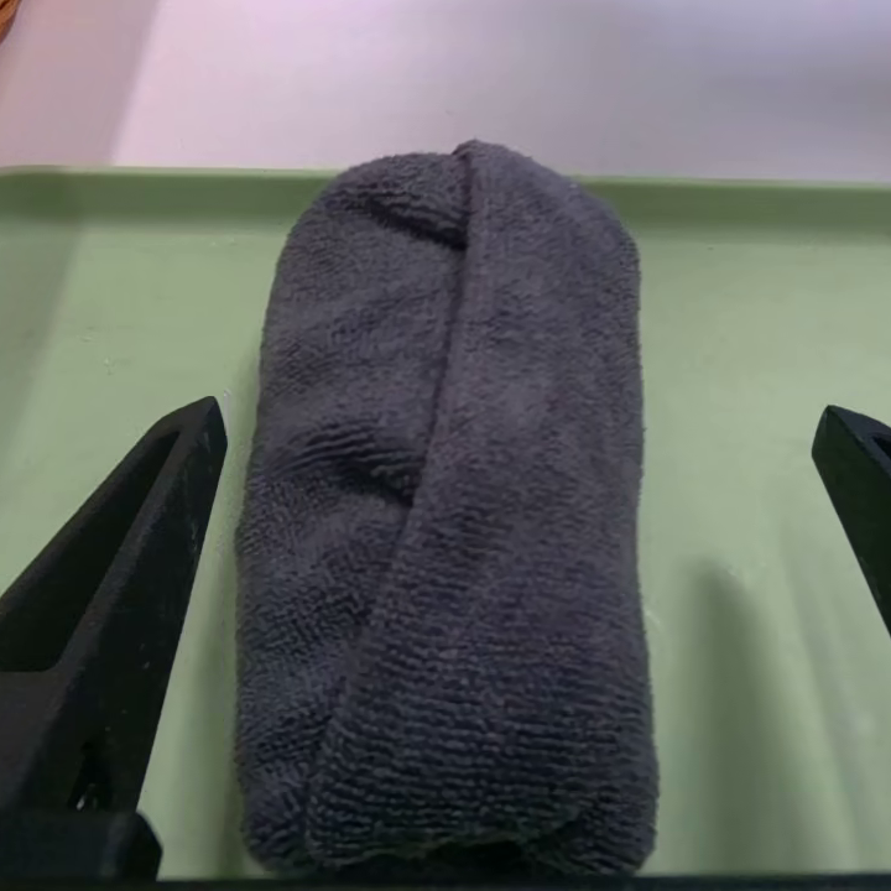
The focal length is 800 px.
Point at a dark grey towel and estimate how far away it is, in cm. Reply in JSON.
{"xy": [447, 725], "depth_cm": 9.0}
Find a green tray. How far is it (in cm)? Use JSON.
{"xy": [35, 311], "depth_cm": 17.8}
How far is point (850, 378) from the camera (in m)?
0.17
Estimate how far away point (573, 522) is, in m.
0.10
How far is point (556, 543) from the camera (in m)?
0.10
